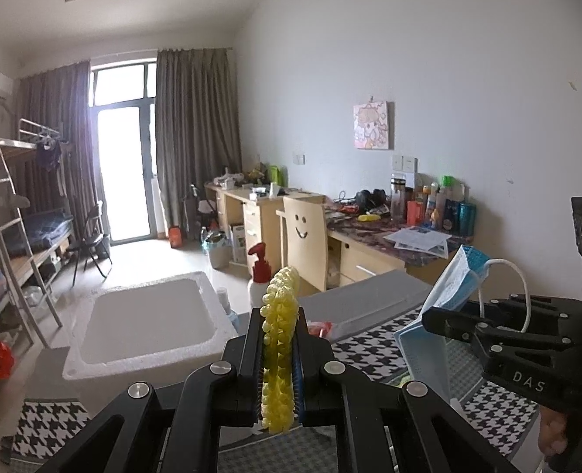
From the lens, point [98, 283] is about 2.1 metres away.
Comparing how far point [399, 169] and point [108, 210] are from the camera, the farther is point [108, 210].
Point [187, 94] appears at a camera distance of 3.0 metres.
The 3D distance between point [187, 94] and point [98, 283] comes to 2.6 metres.
